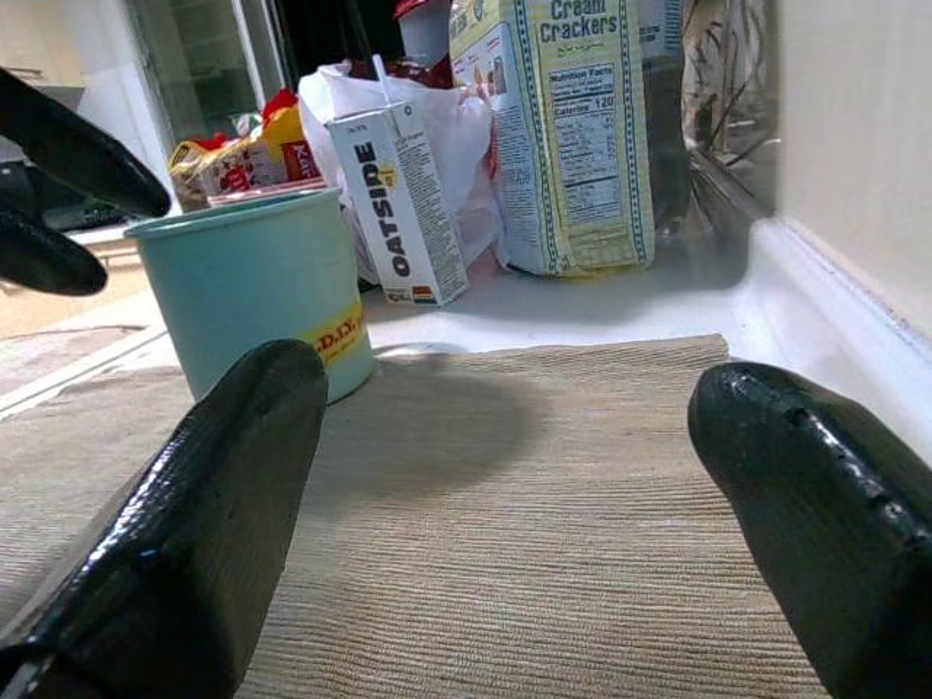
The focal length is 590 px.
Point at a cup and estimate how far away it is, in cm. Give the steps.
Location: (255, 284)
Opposite edges: (168, 327), (357, 286)
Apparent size = √((357 − 168)² + (327 − 286)²) = 193 px
True size ≈ 7.1 cm
Distance = focal length × true size ÷ apparent size = 590 × 7.1 ÷ 193 = 21.7 cm
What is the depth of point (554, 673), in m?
0.100
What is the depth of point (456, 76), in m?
0.399
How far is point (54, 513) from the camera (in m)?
0.185
